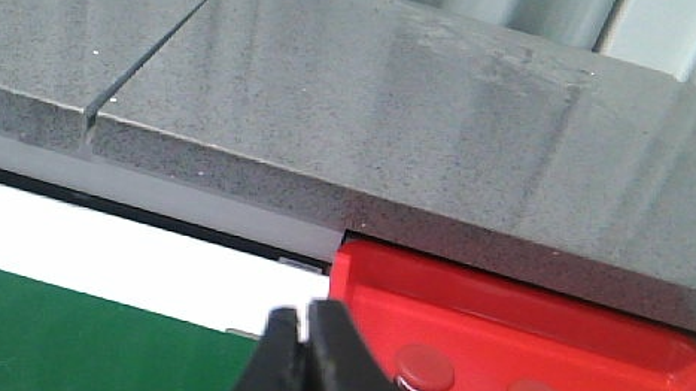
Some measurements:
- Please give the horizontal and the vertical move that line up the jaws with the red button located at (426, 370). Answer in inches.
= right by 2.8; down by 8.2
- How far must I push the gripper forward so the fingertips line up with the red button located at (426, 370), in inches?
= 11.1
